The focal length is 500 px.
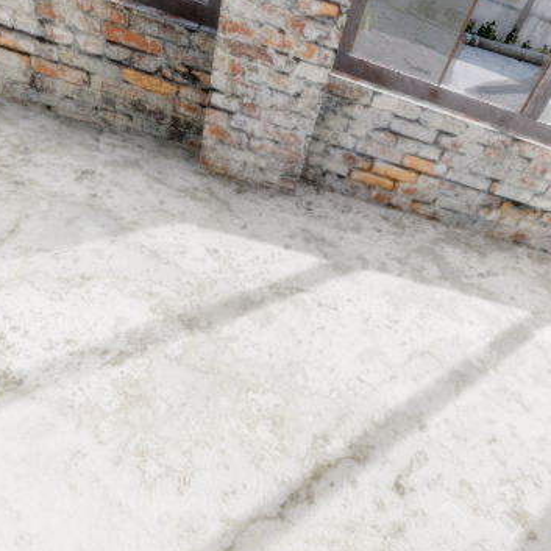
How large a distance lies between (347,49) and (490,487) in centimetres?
246

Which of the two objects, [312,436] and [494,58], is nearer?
[312,436]

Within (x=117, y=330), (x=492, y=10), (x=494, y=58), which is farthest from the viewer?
(x=492, y=10)

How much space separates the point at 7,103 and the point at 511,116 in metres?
3.02

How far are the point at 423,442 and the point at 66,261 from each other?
5.74ft

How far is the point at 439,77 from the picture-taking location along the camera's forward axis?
11.0 meters

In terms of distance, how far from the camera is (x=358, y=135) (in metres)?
3.17

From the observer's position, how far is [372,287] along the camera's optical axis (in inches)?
108

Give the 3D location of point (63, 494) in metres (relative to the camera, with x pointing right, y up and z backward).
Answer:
(-0.65, -0.68, -1.56)

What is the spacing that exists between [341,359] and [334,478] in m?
0.61

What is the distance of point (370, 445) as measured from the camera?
1929mm

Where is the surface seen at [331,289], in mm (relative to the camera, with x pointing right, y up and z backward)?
(307, -86, -2636)

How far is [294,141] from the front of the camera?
9.92ft

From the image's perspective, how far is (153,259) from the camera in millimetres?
2486

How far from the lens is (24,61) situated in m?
3.12

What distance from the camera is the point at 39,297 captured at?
2149mm

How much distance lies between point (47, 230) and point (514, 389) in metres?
2.38

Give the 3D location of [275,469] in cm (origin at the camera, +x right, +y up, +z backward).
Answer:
(0, -71, -177)

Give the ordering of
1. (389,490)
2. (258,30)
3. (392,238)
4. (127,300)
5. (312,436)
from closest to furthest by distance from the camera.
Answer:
(389,490), (312,436), (127,300), (258,30), (392,238)

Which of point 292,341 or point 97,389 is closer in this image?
point 97,389

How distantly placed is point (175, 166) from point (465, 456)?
91.0 inches

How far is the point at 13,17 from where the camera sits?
2988 millimetres
